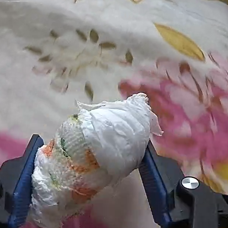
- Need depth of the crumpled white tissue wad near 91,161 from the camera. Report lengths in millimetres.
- 91 millimetres
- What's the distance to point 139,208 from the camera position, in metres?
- 0.125 metres
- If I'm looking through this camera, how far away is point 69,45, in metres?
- 0.176 metres
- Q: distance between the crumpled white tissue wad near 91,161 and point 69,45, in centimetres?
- 11.6 centimetres
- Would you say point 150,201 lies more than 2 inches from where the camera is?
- Yes
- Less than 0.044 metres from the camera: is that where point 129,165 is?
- No
